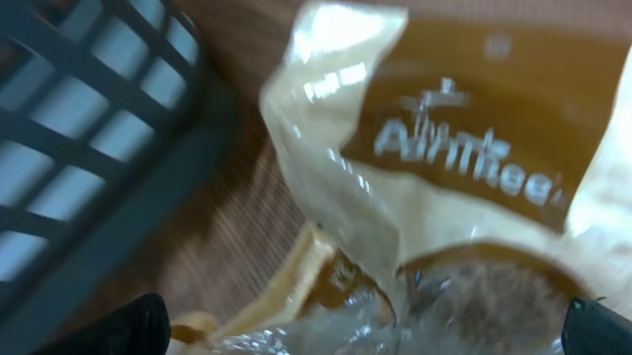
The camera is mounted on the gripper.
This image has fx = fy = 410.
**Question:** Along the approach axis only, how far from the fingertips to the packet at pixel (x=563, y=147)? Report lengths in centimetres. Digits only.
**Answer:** 3.5

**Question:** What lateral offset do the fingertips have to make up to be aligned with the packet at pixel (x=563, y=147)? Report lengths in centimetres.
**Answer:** right 5.5

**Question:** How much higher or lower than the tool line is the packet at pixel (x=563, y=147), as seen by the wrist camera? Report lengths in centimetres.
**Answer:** up 2.8

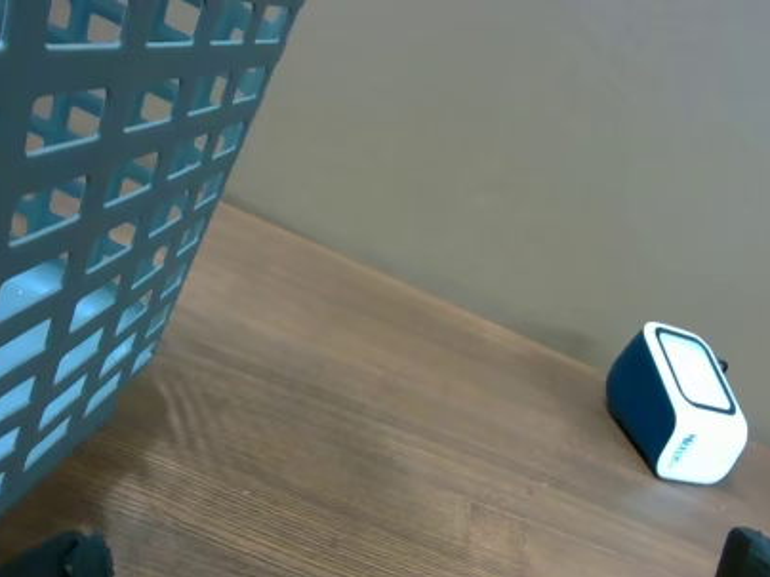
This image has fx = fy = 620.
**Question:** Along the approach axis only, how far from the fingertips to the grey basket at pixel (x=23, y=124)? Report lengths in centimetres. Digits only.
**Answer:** 5.4

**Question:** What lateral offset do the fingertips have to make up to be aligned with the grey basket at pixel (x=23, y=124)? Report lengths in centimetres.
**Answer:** left 7.4

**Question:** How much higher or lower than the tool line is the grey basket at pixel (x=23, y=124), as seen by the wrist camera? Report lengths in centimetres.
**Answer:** up 5.8

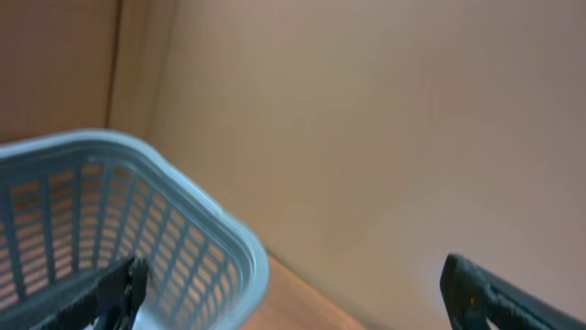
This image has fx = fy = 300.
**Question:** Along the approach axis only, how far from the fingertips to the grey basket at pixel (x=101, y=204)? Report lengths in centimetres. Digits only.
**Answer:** 28.4

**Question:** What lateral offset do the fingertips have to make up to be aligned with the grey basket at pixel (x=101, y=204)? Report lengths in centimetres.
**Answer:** left 27.6

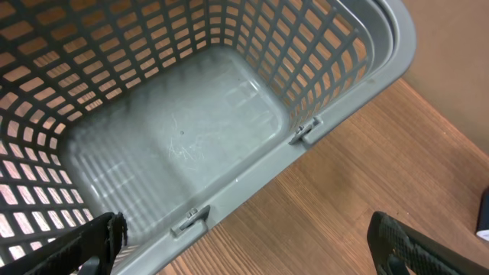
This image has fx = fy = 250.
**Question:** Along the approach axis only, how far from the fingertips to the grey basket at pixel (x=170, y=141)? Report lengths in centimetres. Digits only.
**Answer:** 30.8

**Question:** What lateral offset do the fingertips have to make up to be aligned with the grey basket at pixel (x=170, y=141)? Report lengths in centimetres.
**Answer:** left 12.7

